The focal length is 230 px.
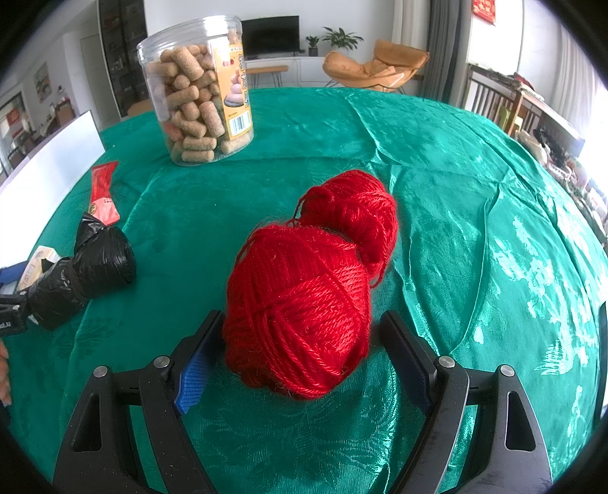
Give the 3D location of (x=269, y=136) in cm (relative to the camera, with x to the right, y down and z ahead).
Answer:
(-3.6, -13.2, 24.4)

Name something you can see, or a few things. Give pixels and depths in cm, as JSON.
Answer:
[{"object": "red yarn", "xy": [304, 304], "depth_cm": 7.7}]

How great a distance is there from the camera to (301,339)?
0.237ft

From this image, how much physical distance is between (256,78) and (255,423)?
280.5cm

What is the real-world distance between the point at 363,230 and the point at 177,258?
117 millimetres

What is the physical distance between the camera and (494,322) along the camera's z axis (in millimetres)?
104

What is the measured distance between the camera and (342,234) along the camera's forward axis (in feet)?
0.340

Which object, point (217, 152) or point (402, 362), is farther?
point (217, 152)

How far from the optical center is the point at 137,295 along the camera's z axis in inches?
4.83

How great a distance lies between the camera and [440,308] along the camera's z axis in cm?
11.5

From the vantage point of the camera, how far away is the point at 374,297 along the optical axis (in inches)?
4.80

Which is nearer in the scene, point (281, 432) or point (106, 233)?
point (281, 432)

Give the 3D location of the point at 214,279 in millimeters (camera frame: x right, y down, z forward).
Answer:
(-51, 16, 131)

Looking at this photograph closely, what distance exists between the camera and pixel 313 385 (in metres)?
0.072

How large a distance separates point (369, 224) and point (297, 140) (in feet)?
0.581

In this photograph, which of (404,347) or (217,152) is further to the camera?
(217,152)

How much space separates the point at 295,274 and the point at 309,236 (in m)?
0.017

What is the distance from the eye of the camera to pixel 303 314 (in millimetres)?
76
